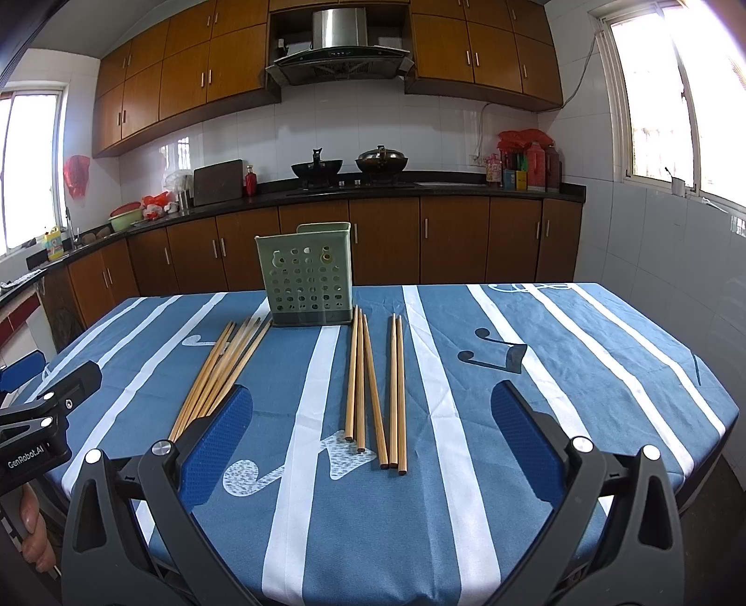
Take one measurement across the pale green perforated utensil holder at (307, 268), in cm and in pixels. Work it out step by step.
Actual size: about 13.2 cm
Edge pixels: (262, 276), (351, 273)
Apparent size = sqrt((351 - 262)^2 + (276 - 273)^2) = 89 px
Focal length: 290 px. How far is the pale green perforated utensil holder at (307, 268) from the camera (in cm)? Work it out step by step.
Depth = focal length * actual size / apparent size = 290 * 13.2 / 89 = 43.0 cm
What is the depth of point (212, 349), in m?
0.378
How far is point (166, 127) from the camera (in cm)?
145.5
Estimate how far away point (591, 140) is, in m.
1.246
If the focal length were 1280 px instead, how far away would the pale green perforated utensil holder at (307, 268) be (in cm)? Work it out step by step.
Depth = focal length * actual size / apparent size = 1280 * 13.2 / 89 = 189.8 cm
